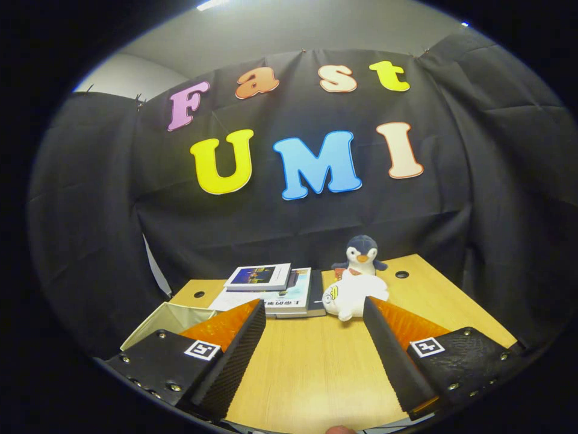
From this vantage point, how far off is the surface at (377,125)? Report lengths in cm. Digits only.
73.3
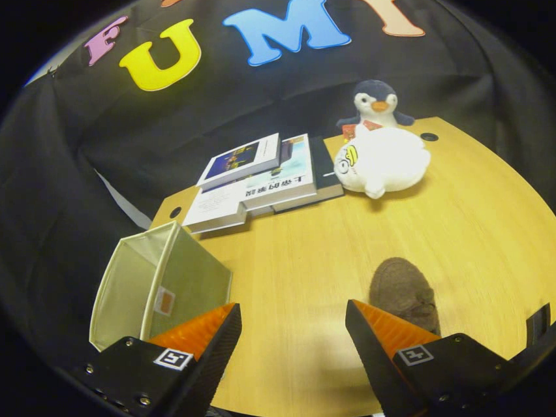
From this vantage point, how far off is the smooth wood-grain table located at (294,267)? Report lengths in cm. Digits only.
37.1
